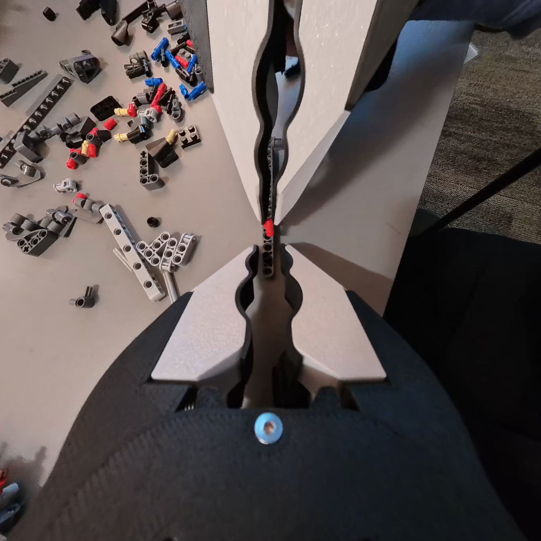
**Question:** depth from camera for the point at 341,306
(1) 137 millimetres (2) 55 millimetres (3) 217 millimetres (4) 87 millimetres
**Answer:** (4)

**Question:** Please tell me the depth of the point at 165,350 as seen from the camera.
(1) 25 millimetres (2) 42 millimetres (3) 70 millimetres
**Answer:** (3)

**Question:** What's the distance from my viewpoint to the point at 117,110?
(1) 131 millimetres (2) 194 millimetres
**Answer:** (2)

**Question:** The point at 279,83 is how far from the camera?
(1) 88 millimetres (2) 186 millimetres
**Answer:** (2)

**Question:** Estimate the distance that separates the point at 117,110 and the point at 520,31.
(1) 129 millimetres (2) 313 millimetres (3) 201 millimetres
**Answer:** (2)

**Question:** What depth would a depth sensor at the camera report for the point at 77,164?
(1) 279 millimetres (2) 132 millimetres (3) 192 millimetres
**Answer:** (3)

